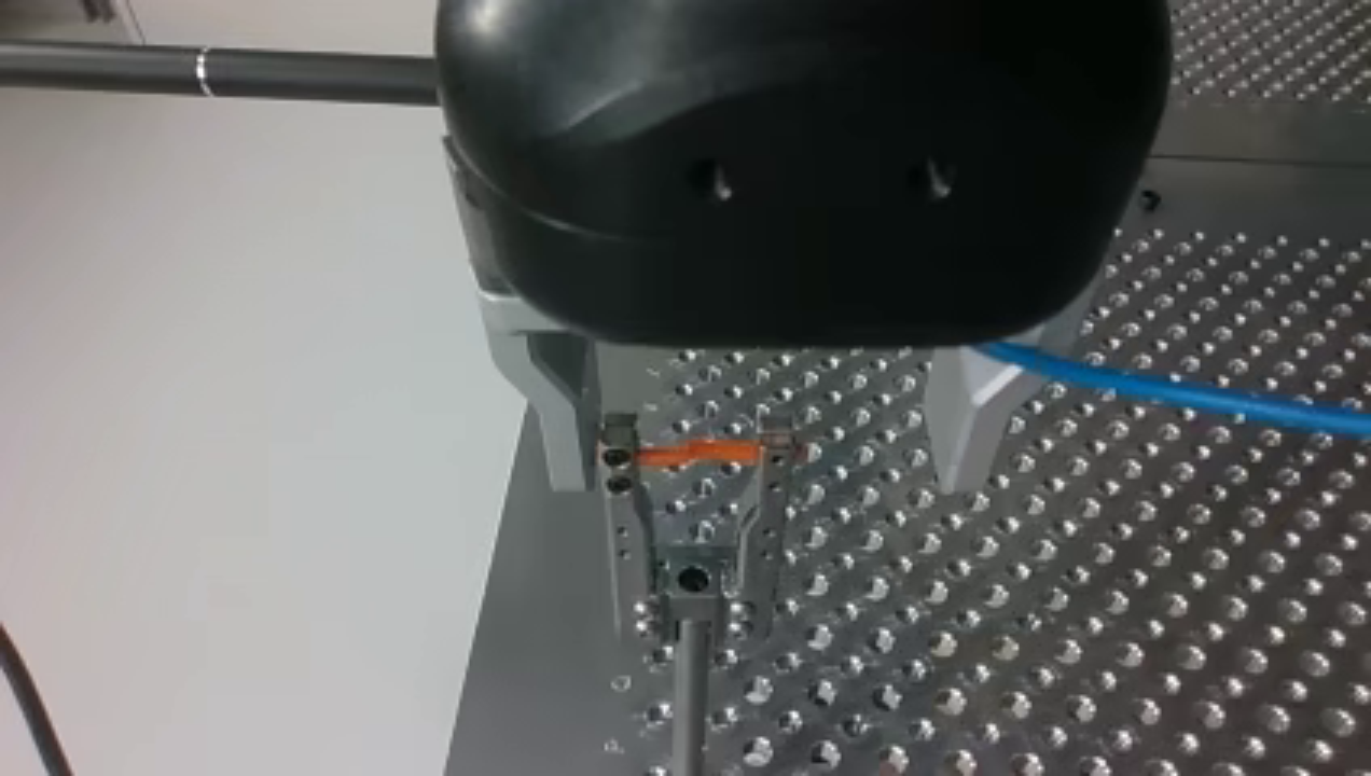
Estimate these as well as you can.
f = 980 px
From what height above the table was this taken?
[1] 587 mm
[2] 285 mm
2
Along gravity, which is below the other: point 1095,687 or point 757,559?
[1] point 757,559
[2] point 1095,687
2
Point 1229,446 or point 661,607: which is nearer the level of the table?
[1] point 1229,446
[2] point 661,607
1
